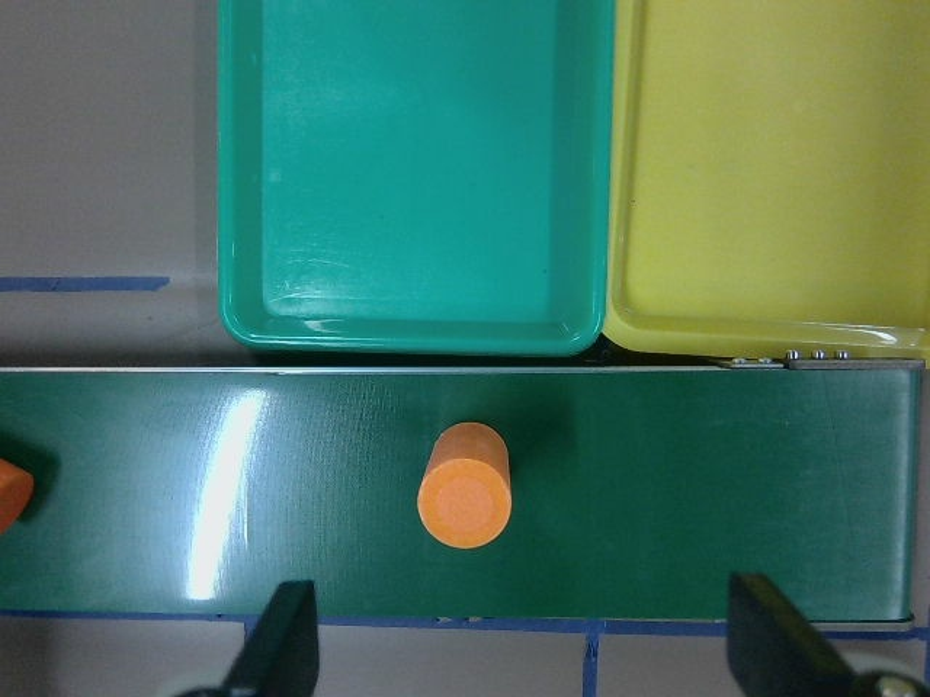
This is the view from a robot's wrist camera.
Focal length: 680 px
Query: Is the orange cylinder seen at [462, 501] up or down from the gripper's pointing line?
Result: down
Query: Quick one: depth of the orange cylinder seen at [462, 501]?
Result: ~30.8 centimeters
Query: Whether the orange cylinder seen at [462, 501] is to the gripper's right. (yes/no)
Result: no
